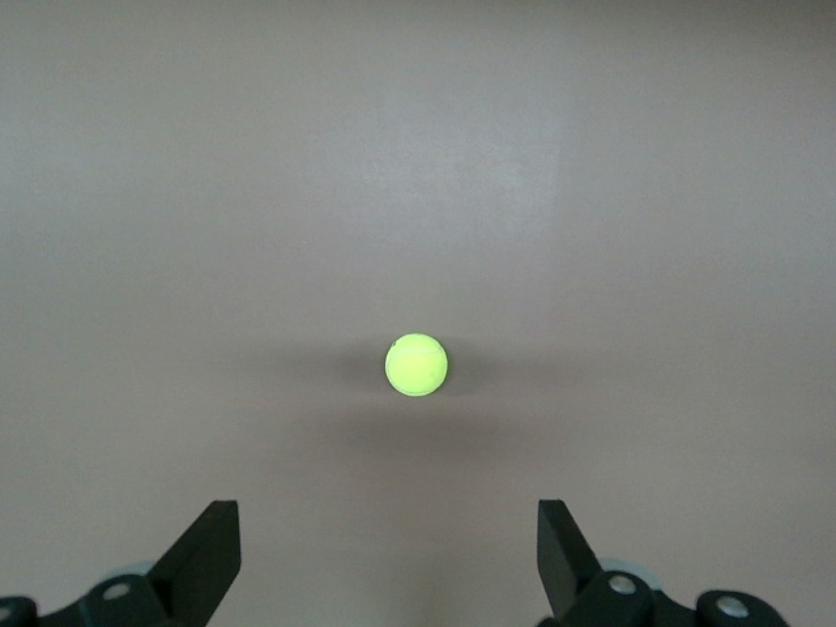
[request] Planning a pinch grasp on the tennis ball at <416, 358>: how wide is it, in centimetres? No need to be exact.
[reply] About 6 cm.
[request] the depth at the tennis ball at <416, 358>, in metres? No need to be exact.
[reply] Estimated at 0.45 m.
